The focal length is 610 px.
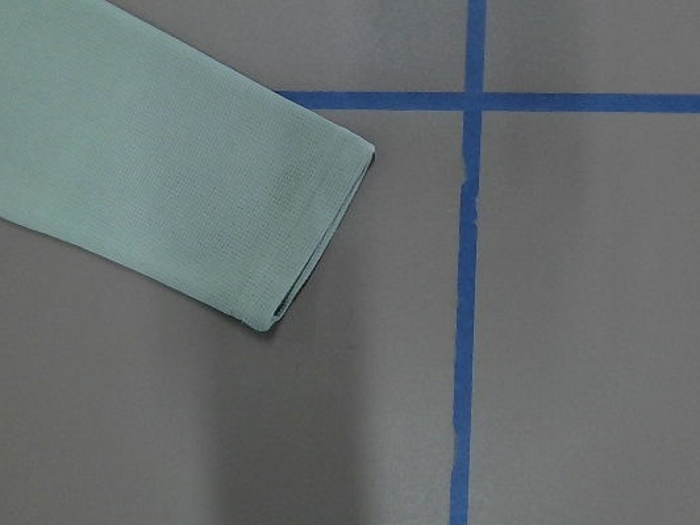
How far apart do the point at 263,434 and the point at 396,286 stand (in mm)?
114

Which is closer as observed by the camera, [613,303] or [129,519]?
[613,303]

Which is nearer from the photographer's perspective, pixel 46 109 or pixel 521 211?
pixel 521 211

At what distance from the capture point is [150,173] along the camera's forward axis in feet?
1.170

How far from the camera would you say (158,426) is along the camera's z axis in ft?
1.165

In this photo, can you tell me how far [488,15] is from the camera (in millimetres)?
337

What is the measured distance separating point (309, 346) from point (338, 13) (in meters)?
0.189

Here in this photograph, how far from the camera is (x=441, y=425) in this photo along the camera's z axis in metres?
0.339

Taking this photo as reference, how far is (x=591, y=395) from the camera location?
1.084ft

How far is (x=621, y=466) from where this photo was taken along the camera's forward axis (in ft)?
1.079

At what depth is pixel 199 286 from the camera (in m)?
0.352

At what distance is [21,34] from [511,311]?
327 mm

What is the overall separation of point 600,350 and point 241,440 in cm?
20.8

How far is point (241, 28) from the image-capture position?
35.2 centimetres

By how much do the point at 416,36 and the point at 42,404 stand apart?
11.96 inches

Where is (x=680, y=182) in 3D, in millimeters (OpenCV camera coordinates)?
(180, -44, 326)

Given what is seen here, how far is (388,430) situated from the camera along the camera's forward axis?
342mm

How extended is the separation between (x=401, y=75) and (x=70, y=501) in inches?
12.33

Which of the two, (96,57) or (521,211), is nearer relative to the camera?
(521,211)

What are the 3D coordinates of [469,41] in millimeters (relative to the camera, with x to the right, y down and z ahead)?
(66, -123, 338)

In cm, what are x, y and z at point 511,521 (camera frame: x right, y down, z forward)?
(9.0, 14.4, 33.5)
